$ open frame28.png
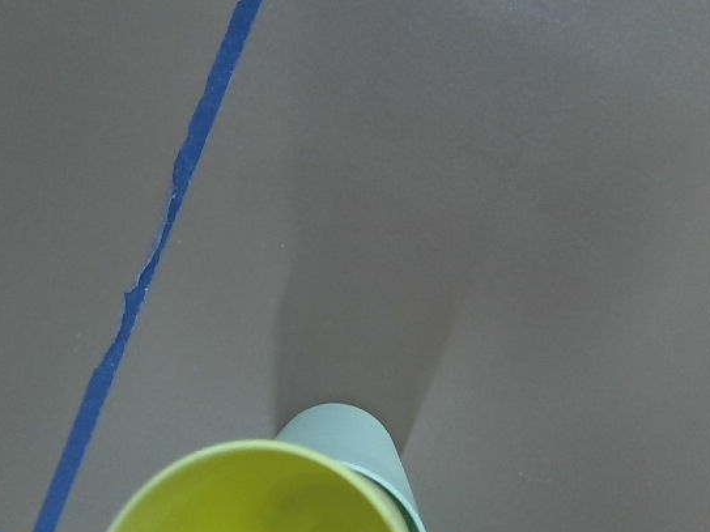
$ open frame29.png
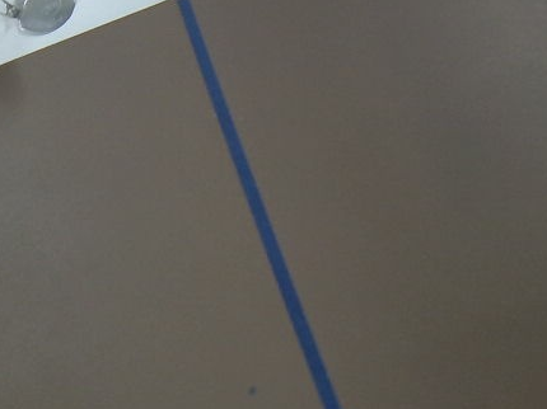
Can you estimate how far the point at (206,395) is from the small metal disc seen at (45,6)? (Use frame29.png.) 434 mm.
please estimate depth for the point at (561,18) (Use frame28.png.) 261 mm.
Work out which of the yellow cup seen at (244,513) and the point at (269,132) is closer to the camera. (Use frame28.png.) The yellow cup seen at (244,513).
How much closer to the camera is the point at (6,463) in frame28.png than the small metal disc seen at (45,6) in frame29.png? 306 mm.
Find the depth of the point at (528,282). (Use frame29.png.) 362 mm.
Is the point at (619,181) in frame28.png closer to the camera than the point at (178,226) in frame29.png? Yes.
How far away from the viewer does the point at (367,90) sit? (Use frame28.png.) 268 mm.
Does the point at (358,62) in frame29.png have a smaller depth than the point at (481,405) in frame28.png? No.
